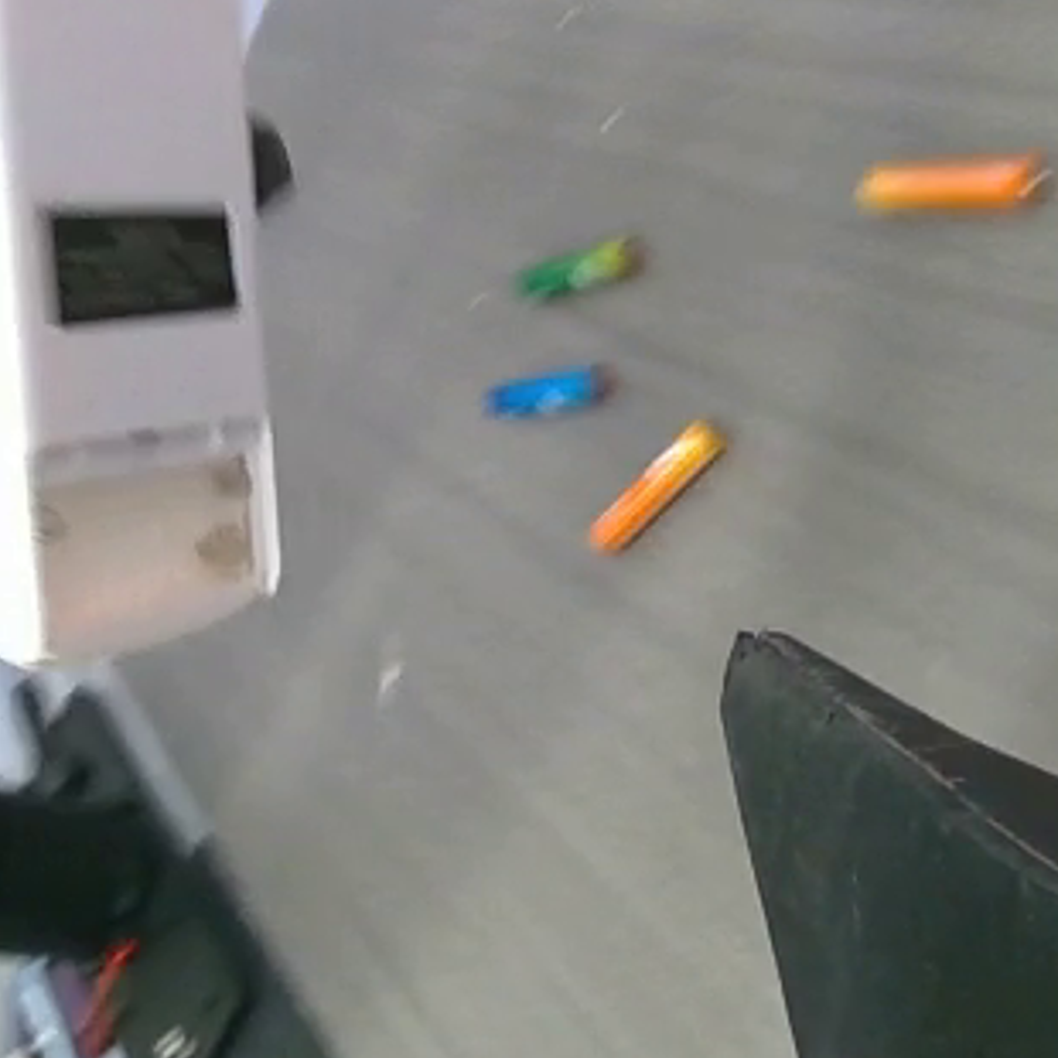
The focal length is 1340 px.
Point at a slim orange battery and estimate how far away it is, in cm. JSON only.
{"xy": [701, 445], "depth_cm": 34.1}
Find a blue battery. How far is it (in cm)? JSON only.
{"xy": [564, 387], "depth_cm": 38.5}
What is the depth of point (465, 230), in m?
0.464
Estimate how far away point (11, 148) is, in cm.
18.5
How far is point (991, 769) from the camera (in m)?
0.100
